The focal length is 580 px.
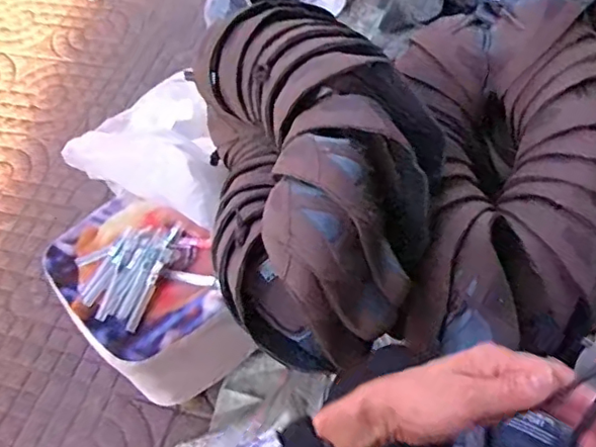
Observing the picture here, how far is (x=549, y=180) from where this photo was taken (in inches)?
28.60

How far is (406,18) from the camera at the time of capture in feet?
4.147

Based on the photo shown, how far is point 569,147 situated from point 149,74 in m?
1.087

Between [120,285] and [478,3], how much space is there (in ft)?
2.960

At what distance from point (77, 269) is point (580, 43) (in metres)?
0.752

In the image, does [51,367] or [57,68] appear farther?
[57,68]

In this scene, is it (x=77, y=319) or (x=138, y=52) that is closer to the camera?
(x=77, y=319)

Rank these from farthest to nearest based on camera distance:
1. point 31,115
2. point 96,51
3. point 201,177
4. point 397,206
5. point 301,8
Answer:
point 96,51, point 31,115, point 201,177, point 301,8, point 397,206

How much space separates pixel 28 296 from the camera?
3.807 feet

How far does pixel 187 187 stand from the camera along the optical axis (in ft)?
2.706

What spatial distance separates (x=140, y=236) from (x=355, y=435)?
1.827ft

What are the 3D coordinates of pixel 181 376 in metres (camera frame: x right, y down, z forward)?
(-0.174, 0.229, 0.862)

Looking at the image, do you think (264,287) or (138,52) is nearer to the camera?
(264,287)

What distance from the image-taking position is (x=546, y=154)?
2.402ft

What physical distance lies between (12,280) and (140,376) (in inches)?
21.55

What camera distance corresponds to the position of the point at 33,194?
128.9 centimetres

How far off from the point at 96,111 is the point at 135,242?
2.542 ft

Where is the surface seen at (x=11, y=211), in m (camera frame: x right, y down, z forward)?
(-0.627, -0.025, 1.288)

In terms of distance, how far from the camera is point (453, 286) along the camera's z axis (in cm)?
69.0

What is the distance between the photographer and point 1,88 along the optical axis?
4.887 ft

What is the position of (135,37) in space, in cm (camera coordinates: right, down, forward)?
(-42.7, -48.8, 154.3)

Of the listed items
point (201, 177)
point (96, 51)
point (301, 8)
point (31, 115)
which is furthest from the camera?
point (96, 51)

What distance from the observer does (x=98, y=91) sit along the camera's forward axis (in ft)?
4.924
